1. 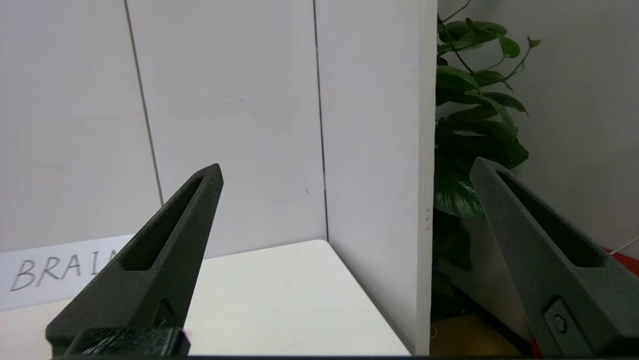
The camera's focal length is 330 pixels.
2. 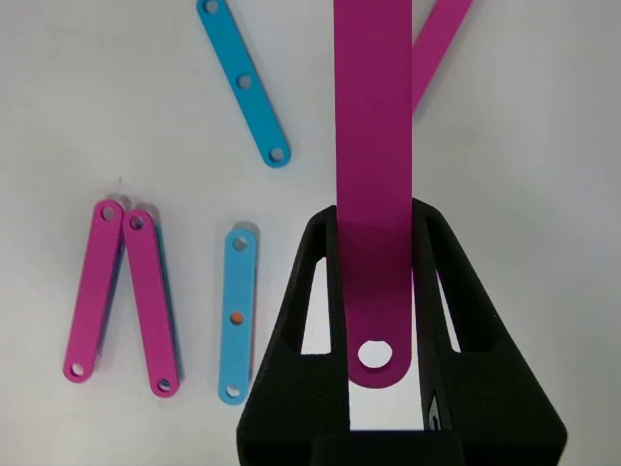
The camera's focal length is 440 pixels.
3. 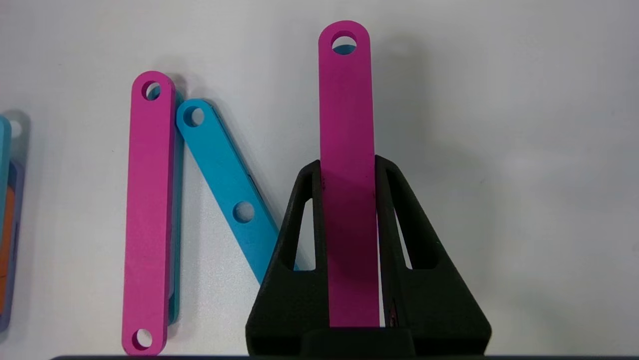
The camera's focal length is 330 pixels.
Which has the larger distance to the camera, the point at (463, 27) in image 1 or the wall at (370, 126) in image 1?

point at (463, 27) in image 1

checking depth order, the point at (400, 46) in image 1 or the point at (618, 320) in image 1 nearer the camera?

point at (618, 320) in image 1

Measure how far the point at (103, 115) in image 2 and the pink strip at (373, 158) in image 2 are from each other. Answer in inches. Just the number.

9.8

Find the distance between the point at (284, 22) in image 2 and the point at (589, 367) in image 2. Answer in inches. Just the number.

12.0

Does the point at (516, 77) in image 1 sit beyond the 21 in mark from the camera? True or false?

true

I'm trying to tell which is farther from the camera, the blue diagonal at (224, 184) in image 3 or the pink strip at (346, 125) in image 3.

blue diagonal

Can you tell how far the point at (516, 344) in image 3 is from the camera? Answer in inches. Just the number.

5.7

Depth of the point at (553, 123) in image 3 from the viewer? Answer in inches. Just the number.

5.9

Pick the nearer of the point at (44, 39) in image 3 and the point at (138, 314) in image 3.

point at (138, 314) in image 3

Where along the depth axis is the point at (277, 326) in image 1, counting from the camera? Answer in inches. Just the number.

22.3

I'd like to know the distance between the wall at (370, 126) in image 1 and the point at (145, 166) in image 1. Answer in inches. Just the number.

20.3

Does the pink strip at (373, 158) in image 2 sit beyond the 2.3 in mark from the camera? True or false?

true

